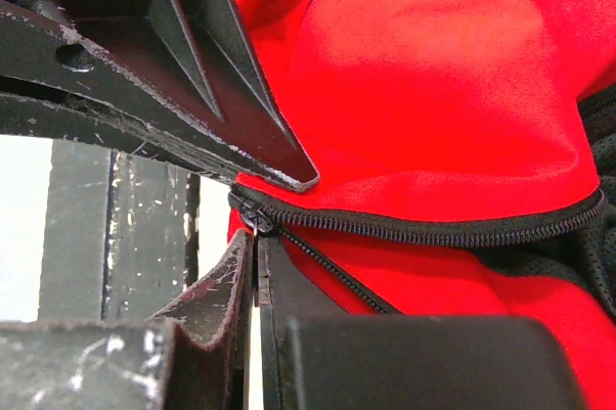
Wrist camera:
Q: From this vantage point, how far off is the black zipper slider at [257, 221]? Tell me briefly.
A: I'd say 14 cm.
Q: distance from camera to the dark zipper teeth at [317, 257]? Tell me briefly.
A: Depth: 13 cm.
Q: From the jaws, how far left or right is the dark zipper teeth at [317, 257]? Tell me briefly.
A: It's 2 cm to the right.
